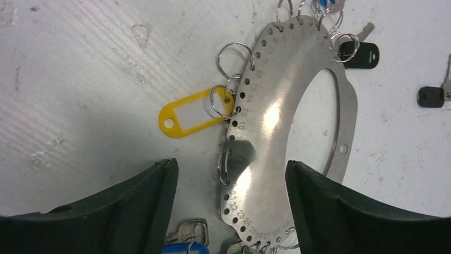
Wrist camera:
(1) Measuring distance in pixels from the image's bottom edge, which of the black-tagged key located at 364,55 or the yellow tag located at 187,118 is closer?
Solution: the yellow tag
(2) If someone pokes the left side of the black-tagged key located at 364,55 from the camera's perspective, does it slide closer or farther with respect to the yellow tag located at 187,118?
Solution: farther
(3) If objects are stored in an array ordered by image column, with index 0 at the left, which gets index 0: the black-tagged key located at 364,55 or the yellow tag located at 187,118?
Solution: the yellow tag
